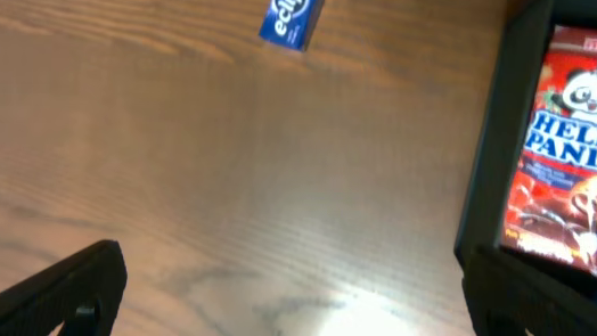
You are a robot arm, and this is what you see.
With respect to the blue packet at (296, 0), the red packet at (593, 89) is positioned to the right in the frame.
The answer for where the blue packet at (296, 0) is vertically in the image relative to the red packet at (593, 89) is up.
